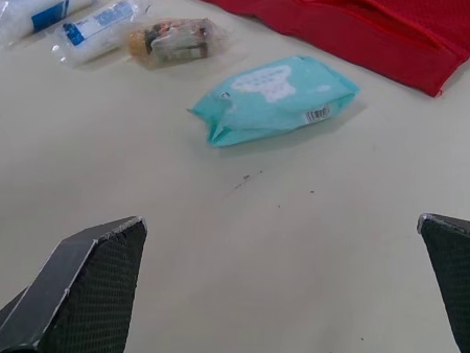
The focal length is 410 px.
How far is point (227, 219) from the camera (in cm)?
20.4
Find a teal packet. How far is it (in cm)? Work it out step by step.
Pixel: (290, 93)
Opposite edges: (206, 122), (343, 76)
Apparent size = sqrt((343 - 206)**2 + (122 - 76)**2) = 145 px
True size ~ 9.0 cm
Depth = focal length * true size / apparent size = 410 * 9.0 / 145 = 25.4 cm
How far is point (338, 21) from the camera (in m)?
0.31
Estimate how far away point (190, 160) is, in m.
0.23
